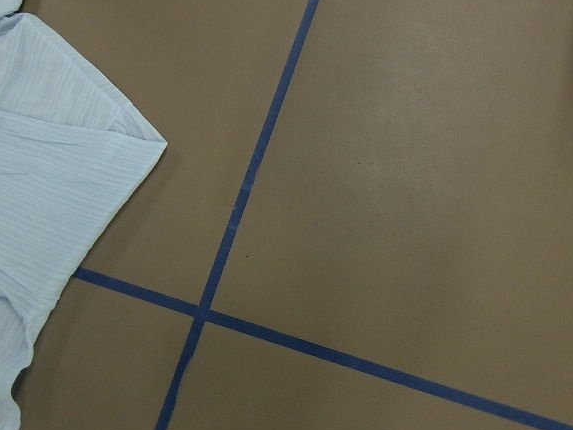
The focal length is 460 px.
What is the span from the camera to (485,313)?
380mm

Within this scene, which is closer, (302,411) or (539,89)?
(302,411)

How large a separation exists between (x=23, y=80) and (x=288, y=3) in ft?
0.891

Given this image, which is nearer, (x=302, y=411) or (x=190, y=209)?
(x=302, y=411)

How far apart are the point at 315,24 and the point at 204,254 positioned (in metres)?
0.246

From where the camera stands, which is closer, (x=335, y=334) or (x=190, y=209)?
(x=335, y=334)

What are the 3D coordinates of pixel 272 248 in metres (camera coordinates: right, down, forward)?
(-0.012, 0.029, 0.401)

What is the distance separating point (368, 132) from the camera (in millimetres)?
421

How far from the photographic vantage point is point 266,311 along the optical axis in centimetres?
38.9

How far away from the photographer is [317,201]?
409 mm

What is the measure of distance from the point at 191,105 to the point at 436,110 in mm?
228

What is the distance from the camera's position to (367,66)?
17.19 inches

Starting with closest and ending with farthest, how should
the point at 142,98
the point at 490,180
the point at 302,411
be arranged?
the point at 302,411 < the point at 490,180 < the point at 142,98

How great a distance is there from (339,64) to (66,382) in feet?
1.210

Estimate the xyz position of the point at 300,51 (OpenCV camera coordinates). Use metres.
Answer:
(0.013, -0.157, 0.443)

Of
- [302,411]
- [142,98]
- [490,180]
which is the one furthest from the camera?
[142,98]

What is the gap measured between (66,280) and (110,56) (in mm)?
219

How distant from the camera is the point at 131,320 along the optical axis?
1.286 ft

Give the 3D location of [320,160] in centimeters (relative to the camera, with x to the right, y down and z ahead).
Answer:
(3.1, -4.9, 41.7)

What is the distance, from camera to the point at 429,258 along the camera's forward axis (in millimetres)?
393

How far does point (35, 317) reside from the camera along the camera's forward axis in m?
0.383

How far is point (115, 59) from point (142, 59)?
0.088 ft

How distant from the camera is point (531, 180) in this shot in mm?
404
